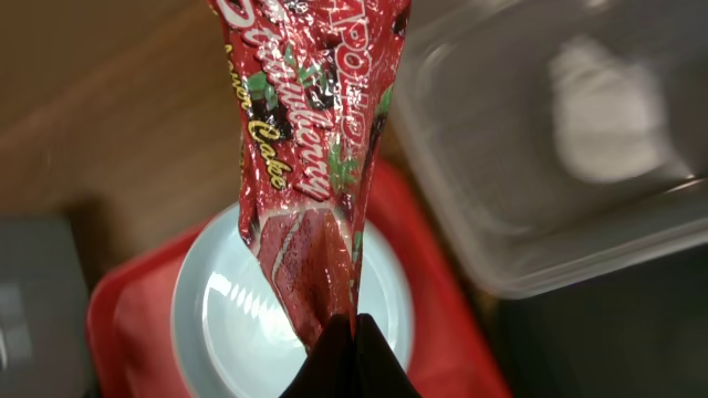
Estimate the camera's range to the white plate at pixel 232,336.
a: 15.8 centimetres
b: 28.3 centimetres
b
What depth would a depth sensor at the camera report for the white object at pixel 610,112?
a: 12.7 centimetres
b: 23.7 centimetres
b
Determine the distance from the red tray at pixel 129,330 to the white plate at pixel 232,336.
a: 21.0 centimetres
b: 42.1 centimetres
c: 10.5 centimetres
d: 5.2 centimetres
c
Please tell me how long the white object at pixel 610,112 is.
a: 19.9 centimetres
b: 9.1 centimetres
b
